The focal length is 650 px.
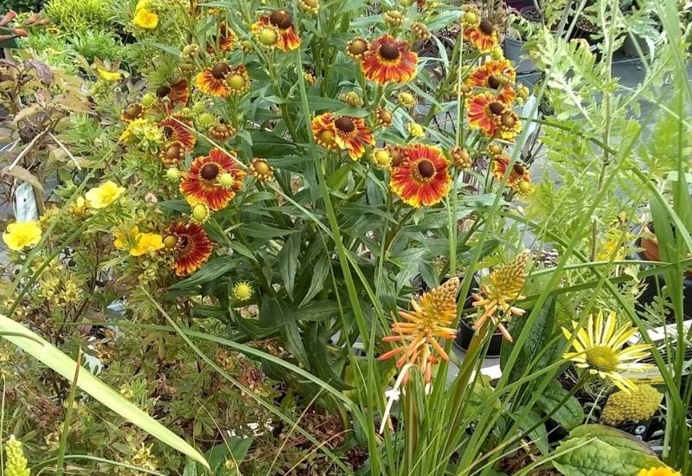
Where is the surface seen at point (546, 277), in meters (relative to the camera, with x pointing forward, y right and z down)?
(0.78, 0.24, 0.05)

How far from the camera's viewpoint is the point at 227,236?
0.67m

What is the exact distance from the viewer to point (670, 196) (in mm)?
821

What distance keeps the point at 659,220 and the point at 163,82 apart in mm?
550

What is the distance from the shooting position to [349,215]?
71 centimetres

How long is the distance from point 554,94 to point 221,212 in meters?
0.42

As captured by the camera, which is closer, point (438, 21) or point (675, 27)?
point (675, 27)

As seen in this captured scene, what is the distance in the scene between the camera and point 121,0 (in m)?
0.79

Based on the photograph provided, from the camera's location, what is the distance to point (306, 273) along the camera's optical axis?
75 cm

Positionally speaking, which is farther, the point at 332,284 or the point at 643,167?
the point at 643,167

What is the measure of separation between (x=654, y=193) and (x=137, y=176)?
2.04ft

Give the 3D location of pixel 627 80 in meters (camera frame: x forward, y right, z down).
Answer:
(3.03, 1.32, -0.73)

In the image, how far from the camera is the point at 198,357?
0.76 meters

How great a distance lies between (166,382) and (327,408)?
0.20 m

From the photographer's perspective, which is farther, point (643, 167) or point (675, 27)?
point (643, 167)

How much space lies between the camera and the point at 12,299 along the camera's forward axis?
750 mm

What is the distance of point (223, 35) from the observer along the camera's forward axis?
76cm

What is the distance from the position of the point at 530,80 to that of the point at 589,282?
2.48m

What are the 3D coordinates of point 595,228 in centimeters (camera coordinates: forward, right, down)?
(74, 29, -1)

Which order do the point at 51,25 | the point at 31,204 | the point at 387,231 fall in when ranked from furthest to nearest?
1. the point at 51,25
2. the point at 31,204
3. the point at 387,231

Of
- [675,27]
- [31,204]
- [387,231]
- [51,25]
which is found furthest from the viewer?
[51,25]

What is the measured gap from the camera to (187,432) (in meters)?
0.81

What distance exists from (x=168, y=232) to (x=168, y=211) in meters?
0.06
